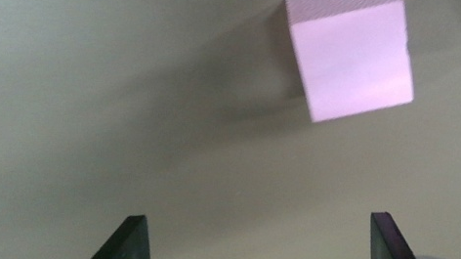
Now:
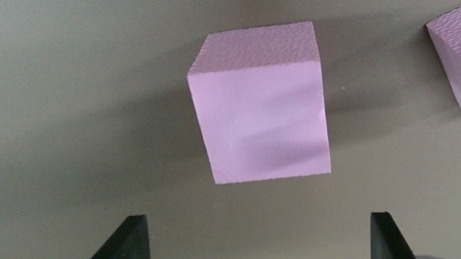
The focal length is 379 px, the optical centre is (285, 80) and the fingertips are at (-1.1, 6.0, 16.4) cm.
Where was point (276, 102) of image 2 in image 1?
[367, 41]
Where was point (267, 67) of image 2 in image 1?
[358, 11]
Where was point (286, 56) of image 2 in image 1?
[371, 1]
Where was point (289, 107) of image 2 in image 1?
[378, 44]
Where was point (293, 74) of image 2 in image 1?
[380, 15]
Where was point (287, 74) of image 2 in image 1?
[375, 15]
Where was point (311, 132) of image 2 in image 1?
[397, 65]
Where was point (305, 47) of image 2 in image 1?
out of view
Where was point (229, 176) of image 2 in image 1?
[327, 112]
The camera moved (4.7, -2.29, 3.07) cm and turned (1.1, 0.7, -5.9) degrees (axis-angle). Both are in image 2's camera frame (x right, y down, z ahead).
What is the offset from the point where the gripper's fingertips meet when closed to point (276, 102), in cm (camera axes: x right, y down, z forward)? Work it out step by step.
In image 1: (367, 41)
Lens distortion: small
Without the rotation = (367, 41) rotated by (-1.1, -0.7, 5.9) degrees = (365, 57)
Disparity in x = 365 - 276 = 89 px
Pixels from centre = 365 - 285 = 80 px
Depth = (focal length * move right - pixels from centre * move ahead) / disparity = (379 * 4.7 - 80 * 3.07) / 89 = (1781.3 - 245.6) / 89 = 1535.7 / 89 = 17.3 cm
Right of the camera = (x - centre x) * depth / focal length = (276 - 285) * 17.3 / 379 = -0.4 cm
Down from the camera = (y - centre y) * depth / focal length = (102 - 80) * 17.3 / 379 = 1.0 cm
Offset = (right, down, depth) - fingertips = (-0.4, 1.0, 17.3) - (-1.1, 6.0, 16.4) = (0.7, -5.0, 0.9) cm
Between the fingers? no
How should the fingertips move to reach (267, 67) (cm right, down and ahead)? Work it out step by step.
In image 1: (358, 11)
Lens distortion: small
Without the rotation = (358, 11) rotated by (-1.1, -0.7, 5.9) degrees = (359, 26)
Disparity in x = 359 - 267 = 92 px
Pixels from centre = 359 - 285 = 74 px
Depth = (focal length * move right - pixels from centre * move ahead) / disparity = (379 * 4.7 - 74 * 3.07) / 92 = (1781.3 - 227.18) / 92 = 1554.12 / 92 = 16.9 cm
Right of the camera = (x - centre x) * depth / focal length = (267 - 285) * 16.9 / 379 = -0.8 cm
Down from the camera = (y - centre y) * depth / focal length = (67 - 80) * 16.9 / 379 = -0.6 cm
Offset = (right, down, depth) - fingertips = (-0.8, -0.6, 16.9) - (-1.1, 6.0, 16.4) = (0.3, -6.6, 0.5) cm
Between the fingers? no
